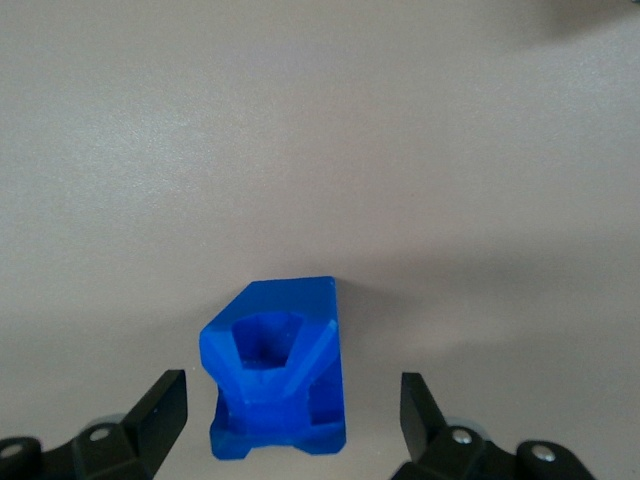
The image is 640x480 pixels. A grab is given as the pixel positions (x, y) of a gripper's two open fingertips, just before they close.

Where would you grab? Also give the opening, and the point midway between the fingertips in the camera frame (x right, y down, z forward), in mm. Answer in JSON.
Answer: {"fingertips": [[193, 364], [371, 360]], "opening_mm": 67, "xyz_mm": [-16, 46, 144]}

